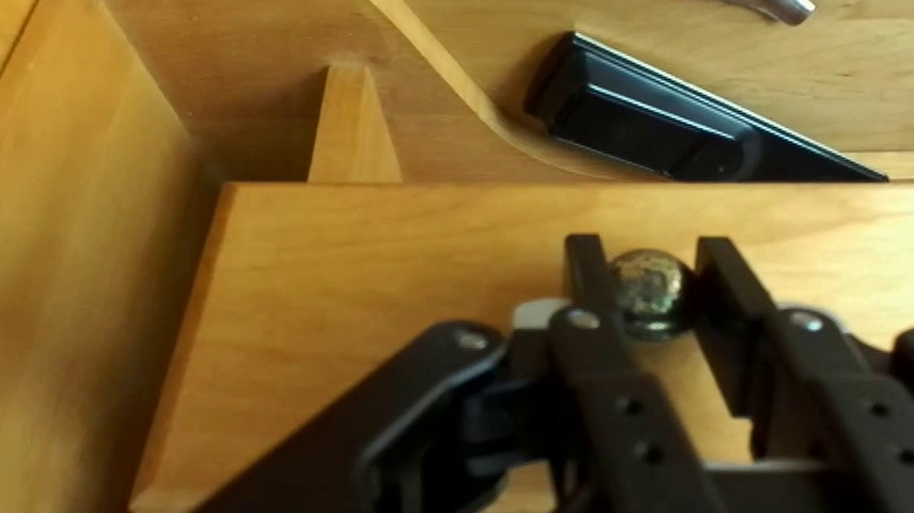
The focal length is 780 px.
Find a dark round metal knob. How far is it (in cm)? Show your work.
Position in the image: (651, 274)
Edge pixels: (646, 248), (665, 338)
Apparent size = √((665 - 646)² + (338 - 248)²) = 92 px
Actual size ≈ 2.0 cm
Distance = focal length × actual size / apparent size = 780 × 2.0 / 92 = 17.0 cm
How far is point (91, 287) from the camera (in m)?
0.31
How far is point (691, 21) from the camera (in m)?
0.35
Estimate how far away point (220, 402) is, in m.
0.16
